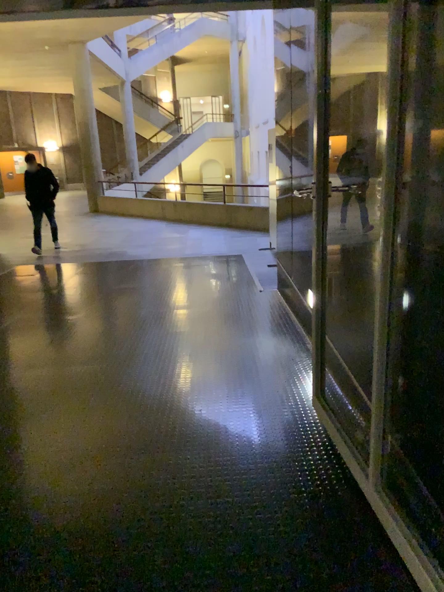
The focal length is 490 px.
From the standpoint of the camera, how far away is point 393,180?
1347 millimetres

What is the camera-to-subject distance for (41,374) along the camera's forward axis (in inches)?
123

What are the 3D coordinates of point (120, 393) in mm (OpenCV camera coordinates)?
(-589, 605, 2863)

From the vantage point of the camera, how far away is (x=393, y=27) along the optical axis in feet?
4.37

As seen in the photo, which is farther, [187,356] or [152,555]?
[187,356]

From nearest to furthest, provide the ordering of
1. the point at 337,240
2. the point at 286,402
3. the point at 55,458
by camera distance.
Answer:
1. the point at 55,458
2. the point at 286,402
3. the point at 337,240

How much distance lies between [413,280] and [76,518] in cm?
143

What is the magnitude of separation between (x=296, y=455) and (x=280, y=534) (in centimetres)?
50

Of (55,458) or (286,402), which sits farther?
(286,402)

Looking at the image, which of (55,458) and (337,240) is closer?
(55,458)

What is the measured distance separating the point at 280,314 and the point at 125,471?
2351 mm

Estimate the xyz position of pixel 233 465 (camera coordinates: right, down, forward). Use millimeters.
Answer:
(53, 743, 2076)

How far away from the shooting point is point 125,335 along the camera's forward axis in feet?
12.5

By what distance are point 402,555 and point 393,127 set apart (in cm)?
122

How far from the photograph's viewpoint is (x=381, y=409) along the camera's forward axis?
1.60 m

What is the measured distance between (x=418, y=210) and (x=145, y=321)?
307 centimetres

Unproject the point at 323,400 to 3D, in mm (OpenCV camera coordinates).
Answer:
(481, 517, 2293)

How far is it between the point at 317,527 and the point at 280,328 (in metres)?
2.25

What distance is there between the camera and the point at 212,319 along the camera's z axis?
412 centimetres

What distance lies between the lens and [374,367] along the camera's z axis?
1.58 metres

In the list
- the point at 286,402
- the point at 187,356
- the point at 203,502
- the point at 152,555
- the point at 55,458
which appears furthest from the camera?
the point at 187,356

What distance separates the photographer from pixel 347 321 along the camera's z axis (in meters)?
2.83

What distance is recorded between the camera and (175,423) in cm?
246
